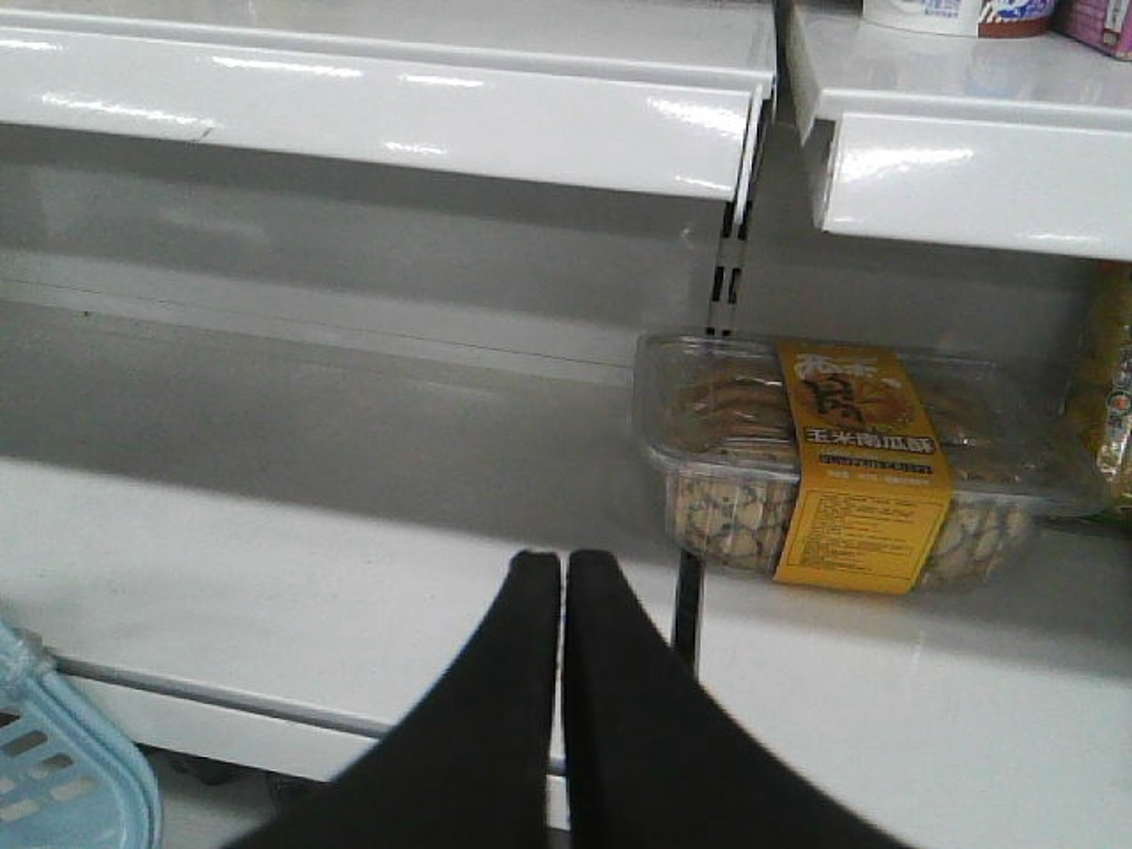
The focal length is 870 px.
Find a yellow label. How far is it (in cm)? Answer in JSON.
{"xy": [874, 494], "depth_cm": 43.6}
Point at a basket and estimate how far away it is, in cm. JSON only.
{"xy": [76, 782], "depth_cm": 42.3}
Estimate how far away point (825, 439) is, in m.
0.46
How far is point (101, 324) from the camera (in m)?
0.75
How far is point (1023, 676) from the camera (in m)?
0.45
